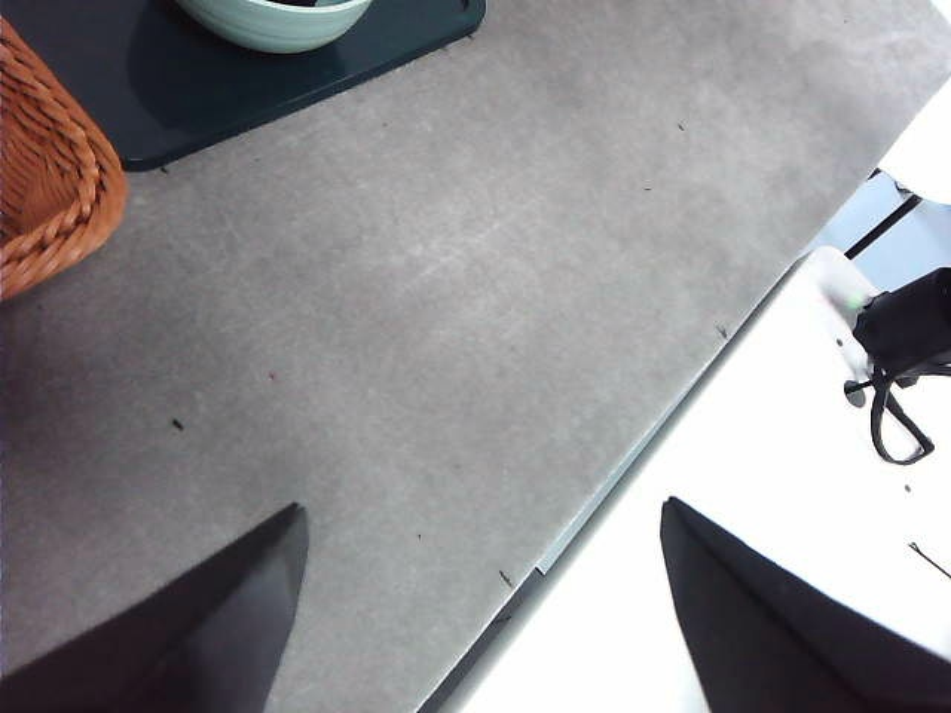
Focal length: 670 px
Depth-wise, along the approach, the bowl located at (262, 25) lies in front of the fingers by 245 mm.
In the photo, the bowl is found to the left of the gripper.
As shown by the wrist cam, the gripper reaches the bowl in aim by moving up.
